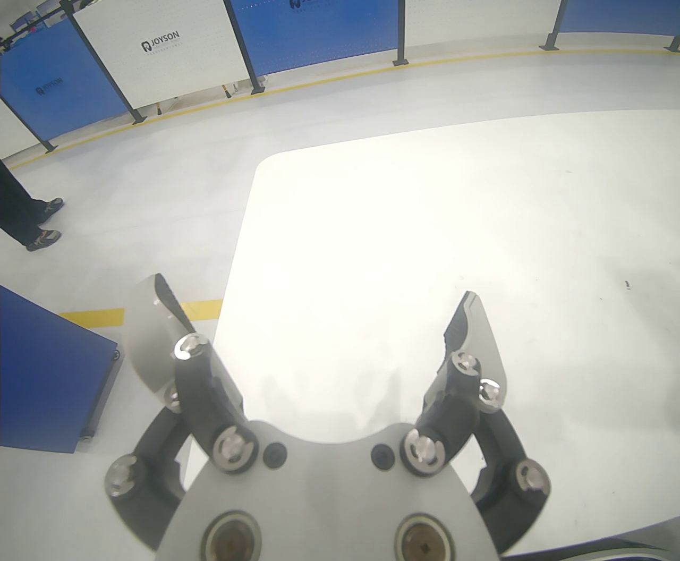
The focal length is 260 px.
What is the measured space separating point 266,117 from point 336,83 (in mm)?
792

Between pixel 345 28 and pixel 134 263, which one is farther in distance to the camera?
pixel 345 28

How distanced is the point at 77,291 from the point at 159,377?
6.092 ft

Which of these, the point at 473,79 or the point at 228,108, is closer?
the point at 473,79

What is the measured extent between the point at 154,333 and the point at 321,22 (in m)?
3.06

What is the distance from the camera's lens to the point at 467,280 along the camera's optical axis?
11.60 inches

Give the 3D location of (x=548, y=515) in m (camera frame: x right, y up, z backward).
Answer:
(0.167, -0.180, -0.172)

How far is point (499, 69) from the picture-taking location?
2.03 m

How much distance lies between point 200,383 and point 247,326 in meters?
0.24

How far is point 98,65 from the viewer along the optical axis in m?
2.20

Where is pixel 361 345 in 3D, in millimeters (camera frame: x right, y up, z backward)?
(34, -69, -272)

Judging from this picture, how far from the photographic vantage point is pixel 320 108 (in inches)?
83.30

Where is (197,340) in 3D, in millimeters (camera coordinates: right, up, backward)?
(-44, -20, -85)

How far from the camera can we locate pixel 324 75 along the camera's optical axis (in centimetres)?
251.2

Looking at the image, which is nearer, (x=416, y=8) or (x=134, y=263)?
(x=134, y=263)

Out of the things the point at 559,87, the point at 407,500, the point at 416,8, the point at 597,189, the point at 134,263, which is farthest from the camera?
the point at 416,8

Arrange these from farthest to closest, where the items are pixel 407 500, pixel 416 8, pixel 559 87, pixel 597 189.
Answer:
pixel 416 8, pixel 559 87, pixel 597 189, pixel 407 500

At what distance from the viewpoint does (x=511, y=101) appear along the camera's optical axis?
1711 mm

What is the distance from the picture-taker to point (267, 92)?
2530 millimetres

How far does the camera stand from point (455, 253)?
12.53 inches

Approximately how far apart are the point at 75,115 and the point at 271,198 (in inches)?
154.18

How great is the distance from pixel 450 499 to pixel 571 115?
2.321ft

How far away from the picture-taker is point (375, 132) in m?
1.75
